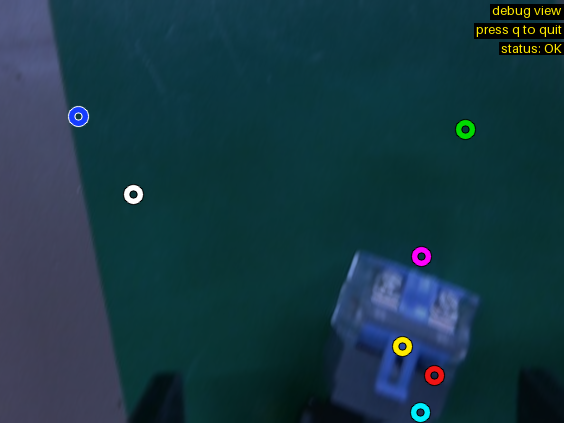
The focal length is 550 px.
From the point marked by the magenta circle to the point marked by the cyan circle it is 44 mm.
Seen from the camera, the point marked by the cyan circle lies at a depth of 146 mm.
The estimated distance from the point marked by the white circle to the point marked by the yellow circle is 88 mm.
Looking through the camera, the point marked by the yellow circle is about 143 mm away.
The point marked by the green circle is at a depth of 160 mm.
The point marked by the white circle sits 164 mm from the camera.
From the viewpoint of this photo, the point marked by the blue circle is 161 mm away.
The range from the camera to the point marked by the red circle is 145 mm.
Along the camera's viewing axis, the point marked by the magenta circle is 165 mm out.
